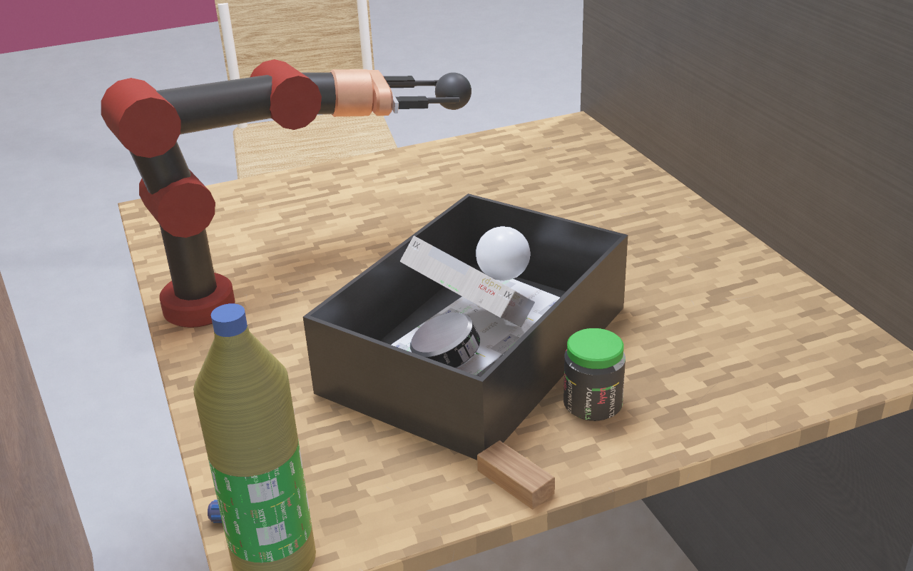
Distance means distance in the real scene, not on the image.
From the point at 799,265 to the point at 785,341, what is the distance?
20.1cm

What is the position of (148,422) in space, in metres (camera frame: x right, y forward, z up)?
(-0.772, 2.524, -0.343)

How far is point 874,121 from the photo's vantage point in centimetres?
129.9

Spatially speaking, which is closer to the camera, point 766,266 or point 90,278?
point 766,266

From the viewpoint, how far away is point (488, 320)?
4.443ft

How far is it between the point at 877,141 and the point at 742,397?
37.8 cm

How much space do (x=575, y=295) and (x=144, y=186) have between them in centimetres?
60.6

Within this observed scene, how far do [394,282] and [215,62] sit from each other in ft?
12.22

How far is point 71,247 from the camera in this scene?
10.846 ft

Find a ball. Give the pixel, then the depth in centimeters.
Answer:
(454, 89), 152.4 centimeters

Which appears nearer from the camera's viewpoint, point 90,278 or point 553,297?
point 553,297

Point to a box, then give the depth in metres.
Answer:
[467,282], 1.278 metres

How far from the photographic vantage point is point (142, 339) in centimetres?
283.6

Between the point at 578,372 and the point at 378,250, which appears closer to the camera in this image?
the point at 578,372

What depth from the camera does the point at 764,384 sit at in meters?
1.28

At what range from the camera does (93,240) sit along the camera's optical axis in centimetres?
334.2

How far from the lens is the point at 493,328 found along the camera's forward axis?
1338mm

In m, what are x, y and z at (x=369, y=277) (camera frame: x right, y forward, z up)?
(-0.114, 1.329, 0.011)

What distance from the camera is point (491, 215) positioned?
4.890 ft
